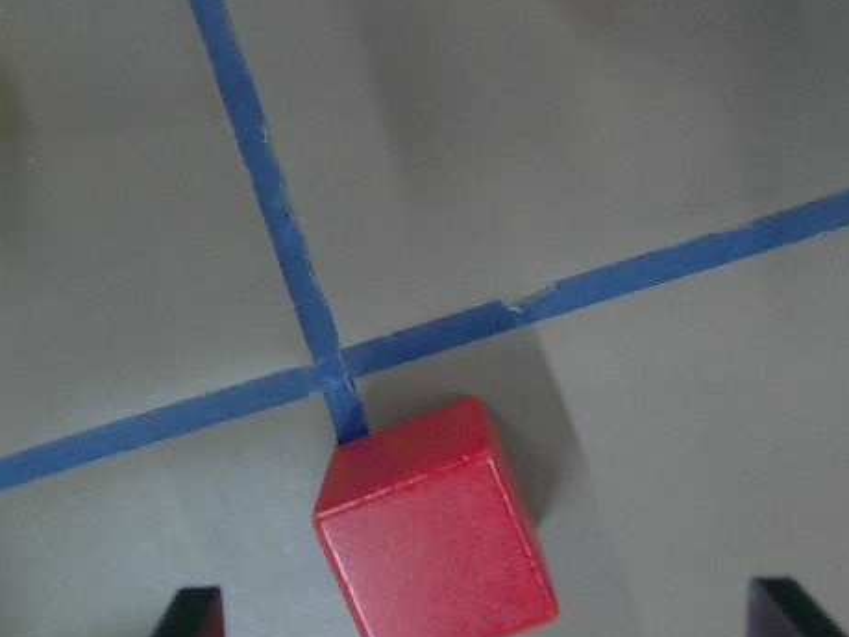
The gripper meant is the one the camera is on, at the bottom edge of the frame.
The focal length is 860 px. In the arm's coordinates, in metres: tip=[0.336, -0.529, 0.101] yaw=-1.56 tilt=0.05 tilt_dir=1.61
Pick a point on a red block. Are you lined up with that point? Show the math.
Red block: at (422, 526)
Spot straight below the gripper: (475, 509)
Gap right in the picture ≈ -0.013 m
Gap up in the picture ≈ -0.005 m
Picture right, in the arm's axes = (cos(yaw), sin(yaw)) = (cos(-1.56), sin(-1.56)) = (0.011, -1.000)
Picture up, in the arm's axes = (-sin(yaw), cos(yaw)) = (1.000, 0.011)
Move = gap right * picture right + gap up * picture up = -0.013 * (0.011, -1.000) + (-0.005) * (1.000, 0.011) = (-0.005, 0.013) m
Target = tip + move = (0.336, -0.529) + (-0.005, 0.013) = (0.331, -0.516) m
Distance to move = sqrt((-0.005)^2 + 0.013^2) = 0.014 m
Lined up (within 0.02 m)? 0.014 < 0.02, so yes
